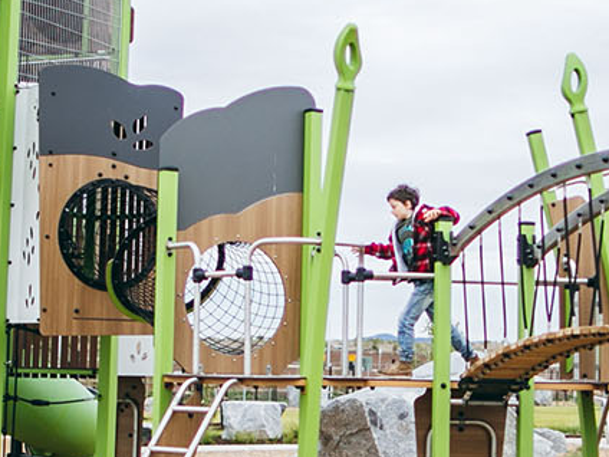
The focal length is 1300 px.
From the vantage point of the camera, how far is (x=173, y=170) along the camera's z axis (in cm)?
940

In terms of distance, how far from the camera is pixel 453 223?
28.8 ft

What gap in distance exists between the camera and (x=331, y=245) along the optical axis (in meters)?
8.76

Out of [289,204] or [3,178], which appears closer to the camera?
[289,204]

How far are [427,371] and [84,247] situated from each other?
125 inches

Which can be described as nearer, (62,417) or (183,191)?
(183,191)

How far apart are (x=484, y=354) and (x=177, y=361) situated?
2.22 meters

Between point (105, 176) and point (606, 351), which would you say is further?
point (105, 176)

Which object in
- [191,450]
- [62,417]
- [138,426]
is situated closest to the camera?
[191,450]

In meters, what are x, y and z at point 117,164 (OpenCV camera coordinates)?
(-1.60, -0.55, 11.82)

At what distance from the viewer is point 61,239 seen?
11.7 metres

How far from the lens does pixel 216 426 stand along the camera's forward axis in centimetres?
2930

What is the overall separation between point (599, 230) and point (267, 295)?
95.3 inches

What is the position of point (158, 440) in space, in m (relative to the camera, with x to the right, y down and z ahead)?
(-0.93, 1.38, 8.67)

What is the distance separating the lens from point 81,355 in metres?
13.6

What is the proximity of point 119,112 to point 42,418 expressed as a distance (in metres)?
4.72

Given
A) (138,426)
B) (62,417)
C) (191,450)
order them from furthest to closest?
(62,417) > (138,426) > (191,450)

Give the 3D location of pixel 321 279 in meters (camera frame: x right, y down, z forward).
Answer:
(0.12, 0.34, 8.65)

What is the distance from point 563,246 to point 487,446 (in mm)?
1645

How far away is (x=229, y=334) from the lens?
9.48 meters

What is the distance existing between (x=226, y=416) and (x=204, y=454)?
19.5 ft

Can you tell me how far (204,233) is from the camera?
31.2ft

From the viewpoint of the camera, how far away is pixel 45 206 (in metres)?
11.6
